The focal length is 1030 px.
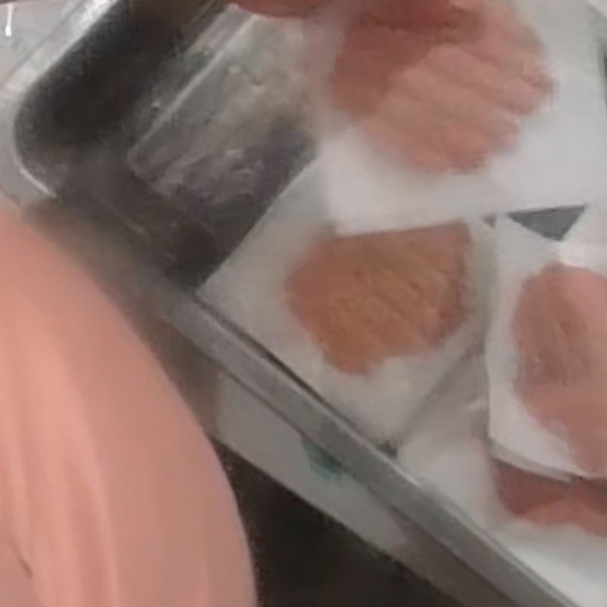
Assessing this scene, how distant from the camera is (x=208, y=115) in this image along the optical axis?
0.512 m

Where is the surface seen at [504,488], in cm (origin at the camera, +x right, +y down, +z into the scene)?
(8.8, 8.1, 45.6)

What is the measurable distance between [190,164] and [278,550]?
200 millimetres

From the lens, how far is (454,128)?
406 millimetres

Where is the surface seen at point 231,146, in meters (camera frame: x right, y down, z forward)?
(-0.036, -0.079, 0.509)

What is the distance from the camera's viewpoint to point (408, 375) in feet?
1.525

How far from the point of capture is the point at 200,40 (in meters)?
0.523

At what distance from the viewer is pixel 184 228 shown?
1.623 ft

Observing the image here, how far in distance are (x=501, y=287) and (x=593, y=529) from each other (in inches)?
4.47

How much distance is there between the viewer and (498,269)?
478 millimetres

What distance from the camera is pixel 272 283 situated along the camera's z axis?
18.82 inches

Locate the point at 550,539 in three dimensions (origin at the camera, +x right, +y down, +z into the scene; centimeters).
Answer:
(10.7, 10.2, 45.3)

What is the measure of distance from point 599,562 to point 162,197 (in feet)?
0.856

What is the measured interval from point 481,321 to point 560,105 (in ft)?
0.355

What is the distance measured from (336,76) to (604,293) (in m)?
0.169

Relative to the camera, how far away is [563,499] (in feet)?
1.500

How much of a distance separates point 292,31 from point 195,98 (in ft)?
0.204

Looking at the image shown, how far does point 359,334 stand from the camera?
1.537 ft
